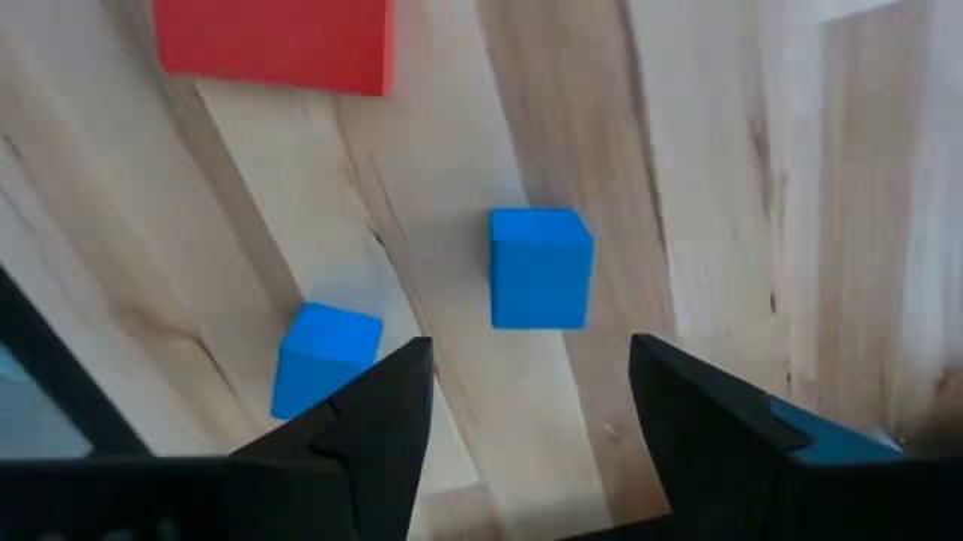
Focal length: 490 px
Looking down the gripper's axis, the fingertips are behind the red block located at (316,44) by 0.052 m.
Depth-wise, along the approach, the blue cube located at (543,242) lies in front of the fingers by 0.042 m.
The side-to-side move that centers the gripper on the blue cube located at (543,242) is 0.005 m right.
With the gripper as reference, the red block located at (316,44) sits to the left.
From the hand camera's perspective, the red block located at (316,44) is offset from the gripper centerline by 0.068 m up.
